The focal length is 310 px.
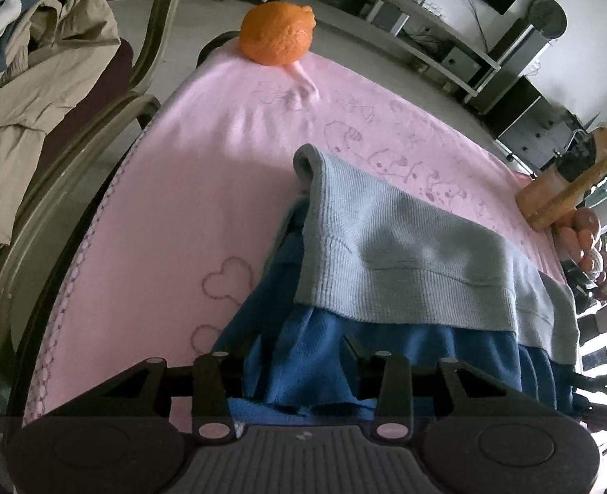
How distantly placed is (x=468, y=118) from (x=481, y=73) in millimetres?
405

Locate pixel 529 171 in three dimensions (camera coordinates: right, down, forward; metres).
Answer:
(1.761, -0.626, 1.851)

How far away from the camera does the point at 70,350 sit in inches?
4.88

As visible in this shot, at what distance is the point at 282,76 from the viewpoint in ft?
1.119

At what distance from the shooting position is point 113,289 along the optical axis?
0.152m

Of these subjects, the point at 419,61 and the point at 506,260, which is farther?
the point at 419,61

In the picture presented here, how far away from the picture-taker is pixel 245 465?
45 millimetres

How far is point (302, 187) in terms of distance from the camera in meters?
0.244

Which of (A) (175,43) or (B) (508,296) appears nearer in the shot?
(B) (508,296)

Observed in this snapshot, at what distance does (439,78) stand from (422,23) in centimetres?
45.7

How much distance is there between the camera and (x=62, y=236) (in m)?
0.153

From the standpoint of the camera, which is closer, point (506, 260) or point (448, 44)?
point (506, 260)

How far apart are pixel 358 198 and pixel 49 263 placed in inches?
8.57

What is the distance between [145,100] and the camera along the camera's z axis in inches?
9.29

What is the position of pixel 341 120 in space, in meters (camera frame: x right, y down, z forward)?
(0.044, -0.149, 0.335)

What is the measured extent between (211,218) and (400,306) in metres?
0.138

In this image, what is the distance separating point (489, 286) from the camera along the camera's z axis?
0.218 m

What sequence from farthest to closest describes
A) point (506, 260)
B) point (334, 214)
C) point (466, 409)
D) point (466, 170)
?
point (466, 170)
point (506, 260)
point (334, 214)
point (466, 409)

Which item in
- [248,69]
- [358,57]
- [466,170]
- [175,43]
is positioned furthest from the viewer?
[358,57]

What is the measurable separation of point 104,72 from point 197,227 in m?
0.161

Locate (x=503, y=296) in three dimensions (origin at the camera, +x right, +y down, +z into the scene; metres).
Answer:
(0.166, 0.038, 0.211)

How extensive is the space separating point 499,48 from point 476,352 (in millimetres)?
2450

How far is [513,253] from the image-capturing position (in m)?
0.264
